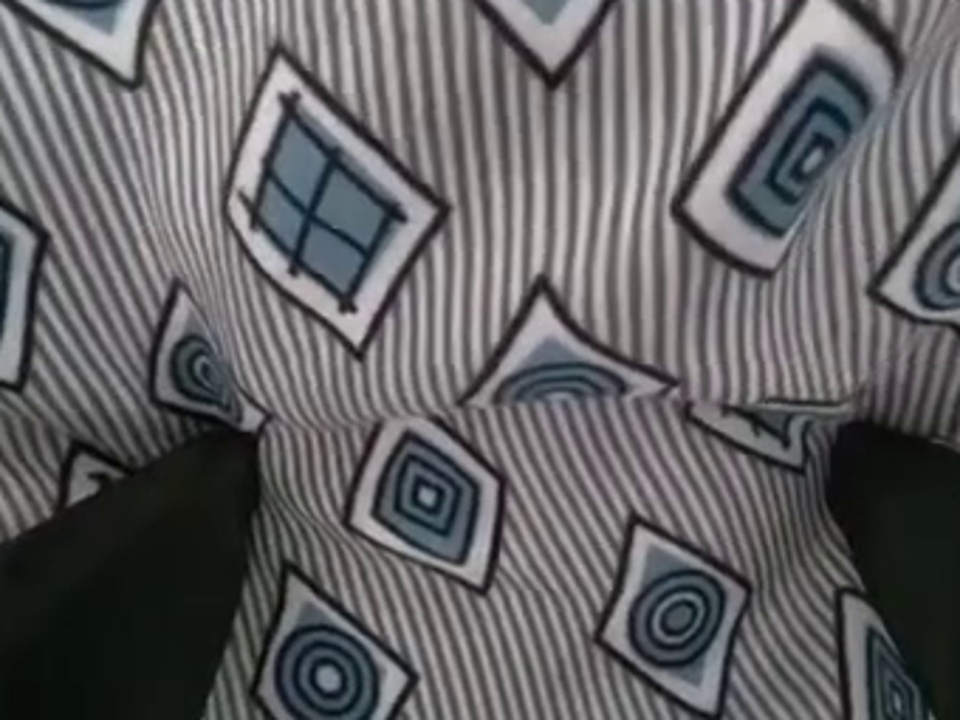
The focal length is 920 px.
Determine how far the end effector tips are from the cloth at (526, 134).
4.5 centimeters, roughly.
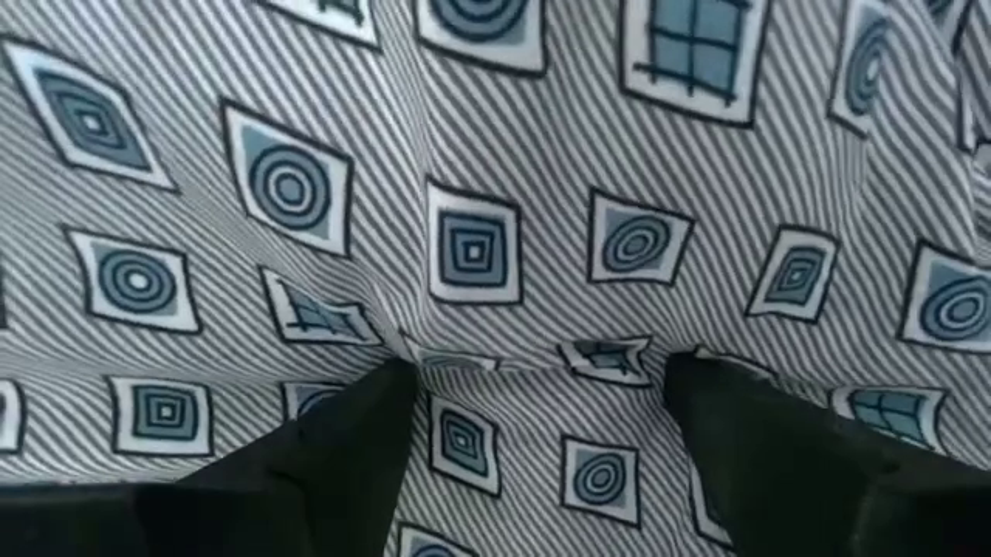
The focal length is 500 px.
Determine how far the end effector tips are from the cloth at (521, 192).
4.5 centimeters, roughly.
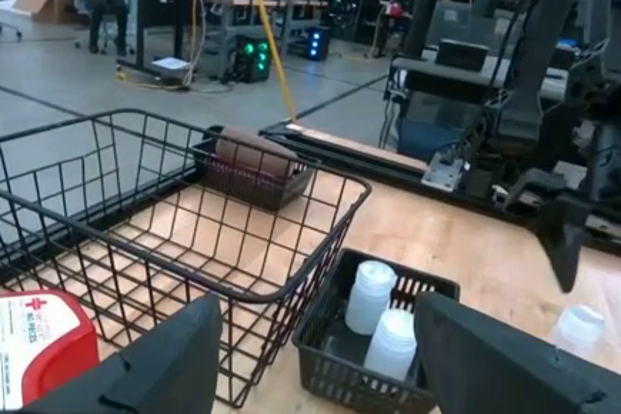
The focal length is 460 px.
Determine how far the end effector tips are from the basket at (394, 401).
24.4 centimeters, roughly.
